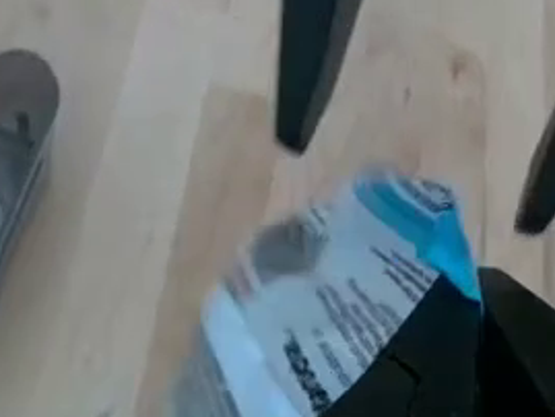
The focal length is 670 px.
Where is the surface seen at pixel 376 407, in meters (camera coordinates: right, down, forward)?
(0.009, 0.019, 0.063)

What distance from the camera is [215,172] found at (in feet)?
1.310

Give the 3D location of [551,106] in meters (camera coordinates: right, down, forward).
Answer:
(0.205, -0.076, 0.470)

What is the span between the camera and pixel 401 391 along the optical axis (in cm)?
6.6

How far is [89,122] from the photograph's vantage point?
15.44 inches

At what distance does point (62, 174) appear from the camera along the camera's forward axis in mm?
381

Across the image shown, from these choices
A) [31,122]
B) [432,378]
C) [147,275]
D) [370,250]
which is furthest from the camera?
[147,275]

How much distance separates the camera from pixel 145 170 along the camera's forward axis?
0.391 metres

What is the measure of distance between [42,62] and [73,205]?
9.3 cm

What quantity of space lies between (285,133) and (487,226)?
0.343m

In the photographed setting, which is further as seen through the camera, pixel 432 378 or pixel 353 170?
pixel 353 170

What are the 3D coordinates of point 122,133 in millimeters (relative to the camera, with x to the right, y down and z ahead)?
(-84, -43, 395)

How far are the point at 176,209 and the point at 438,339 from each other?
1.051ft

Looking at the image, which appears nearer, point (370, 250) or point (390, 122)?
point (370, 250)

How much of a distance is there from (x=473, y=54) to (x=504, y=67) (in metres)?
0.026

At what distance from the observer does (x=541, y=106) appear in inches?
18.42

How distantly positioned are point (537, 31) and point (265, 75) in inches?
8.80

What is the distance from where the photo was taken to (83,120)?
1.285 feet

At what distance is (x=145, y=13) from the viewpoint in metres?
0.418

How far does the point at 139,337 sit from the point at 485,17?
32.8 cm

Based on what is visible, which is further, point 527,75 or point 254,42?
point 527,75

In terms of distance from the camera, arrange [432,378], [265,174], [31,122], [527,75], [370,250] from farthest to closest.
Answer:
[527,75] > [265,174] > [31,122] > [370,250] > [432,378]

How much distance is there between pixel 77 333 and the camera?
1.184 ft
